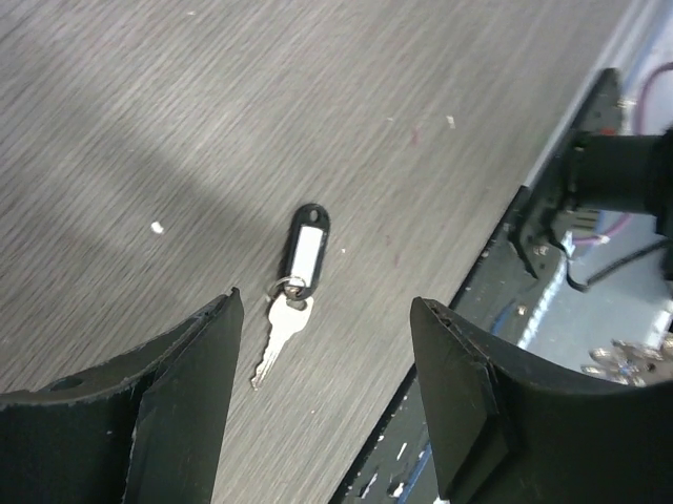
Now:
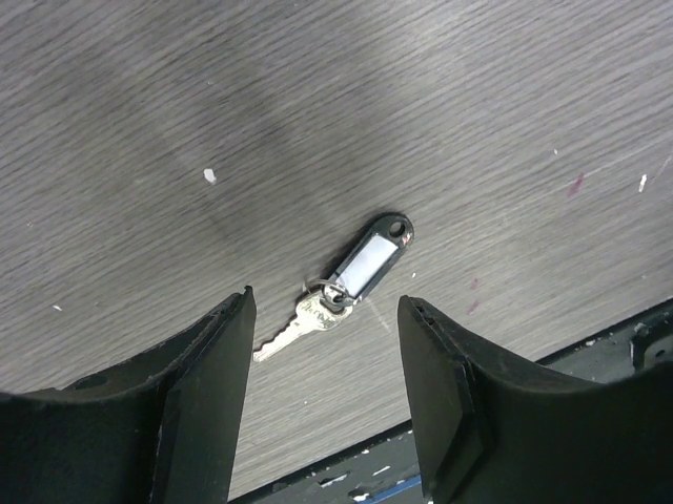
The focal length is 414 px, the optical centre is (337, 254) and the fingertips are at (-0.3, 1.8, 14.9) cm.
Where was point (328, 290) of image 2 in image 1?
[288, 288]
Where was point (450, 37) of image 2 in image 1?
[288, 63]
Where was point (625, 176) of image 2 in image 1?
[439, 121]
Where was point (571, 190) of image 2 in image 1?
[413, 142]
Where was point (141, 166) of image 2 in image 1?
[99, 238]
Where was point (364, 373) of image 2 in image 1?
[346, 357]
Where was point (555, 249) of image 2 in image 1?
[426, 189]
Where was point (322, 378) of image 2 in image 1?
[316, 379]
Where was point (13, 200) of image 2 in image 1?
out of view
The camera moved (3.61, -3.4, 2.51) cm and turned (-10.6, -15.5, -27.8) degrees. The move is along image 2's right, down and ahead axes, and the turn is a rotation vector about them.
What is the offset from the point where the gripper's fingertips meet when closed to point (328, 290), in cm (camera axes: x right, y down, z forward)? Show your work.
In image 1: (288, 288)
Lens distortion: small
Corrected for the turn = (288, 288) rotated by (10.6, 15.5, 27.8) degrees = (405, 214)
Disparity in x = 405 - 328 = 77 px
Pixels from centre = 405 - 337 = 68 px
Depth = (focal length * move right - pixels from centre * move ahead) / disparity = (414 * 3.61 - 68 * 2.51) / 77 = (1494.54 - 170.68) / 77 = 1323.86 / 77 = 17.2 cm
Right of the camera = (x - centre x) * depth / focal length = (328 - 337) * 17.2 / 414 = -0.4 cm
Down from the camera = (y - centre y) * depth / focal length = (290 - 254) * 17.2 / 414 = 1.5 cm
From the fingertips = (right, down, depth) - fingertips = (-0.4, 1.5, 17.2) - (-0.3, 1.8, 14.9) = (-0.1, -0.3, 2.3) cm
Between the fingers? no
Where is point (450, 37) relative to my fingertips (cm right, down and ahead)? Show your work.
In image 1: (288, 63)
Lens distortion: small
Corrected for the turn = (288, 63) rotated by (10.6, 15.5, 27.8) degrees = (528, -19)
Disparity in x = 528 - 450 = 78 px
Pixels from centre = 528 - 337 = 191 px
Depth = (focal length * move right - pixels from centre * move ahead) / disparity = (414 * 3.61 - 191 * 2.51) / 78 = (1494.54 - 479.41) / 78 = 1015.13 / 78 = 13.0 cm
Right of the camera = (x - centre x) * depth / focal length = (450 - 337) * 13.0 / 414 = 3.5 cm
Down from the camera = (y - centre y) * depth / focal length = (37 - 254) * 13.0 / 414 = -6.8 cm
From the fingertips = (right, down, depth) - fingertips = (3.5, -6.8, 13.0) - (-0.3, 1.8, 14.9) = (3.8, -8.6, -1.9) cm
Between the fingers? no
